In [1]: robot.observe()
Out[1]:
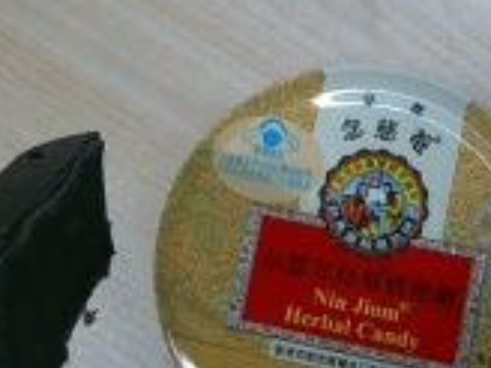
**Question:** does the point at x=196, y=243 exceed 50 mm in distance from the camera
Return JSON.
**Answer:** {"estimate": true}

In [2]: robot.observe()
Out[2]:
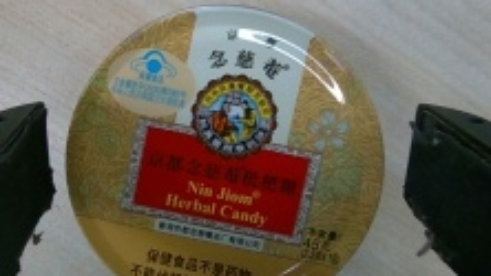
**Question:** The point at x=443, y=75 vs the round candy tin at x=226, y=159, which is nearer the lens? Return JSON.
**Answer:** {"estimate": "round candy tin at x=226, y=159"}

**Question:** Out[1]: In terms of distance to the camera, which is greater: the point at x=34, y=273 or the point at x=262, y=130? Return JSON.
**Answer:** {"estimate": "point at x=262, y=130"}

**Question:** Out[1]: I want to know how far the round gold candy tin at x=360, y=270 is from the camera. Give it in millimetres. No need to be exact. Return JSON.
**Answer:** {"estimate_mm": 109}

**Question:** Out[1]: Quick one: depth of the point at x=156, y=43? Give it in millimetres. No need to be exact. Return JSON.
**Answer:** {"estimate_mm": 138}

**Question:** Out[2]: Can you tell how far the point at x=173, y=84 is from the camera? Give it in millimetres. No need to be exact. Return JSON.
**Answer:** {"estimate_mm": 102}

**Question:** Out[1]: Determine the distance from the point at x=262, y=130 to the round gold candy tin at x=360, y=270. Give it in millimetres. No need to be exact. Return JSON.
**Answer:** {"estimate_mm": 29}

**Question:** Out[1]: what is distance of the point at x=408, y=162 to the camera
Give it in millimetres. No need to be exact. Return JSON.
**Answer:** {"estimate_mm": 108}

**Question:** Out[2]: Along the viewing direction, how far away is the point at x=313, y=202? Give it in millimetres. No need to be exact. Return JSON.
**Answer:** {"estimate_mm": 109}

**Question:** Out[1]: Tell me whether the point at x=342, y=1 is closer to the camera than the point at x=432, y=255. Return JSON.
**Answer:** {"estimate": false}

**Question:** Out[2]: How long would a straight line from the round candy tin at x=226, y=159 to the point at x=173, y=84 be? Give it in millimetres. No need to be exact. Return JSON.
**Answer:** {"estimate_mm": 20}

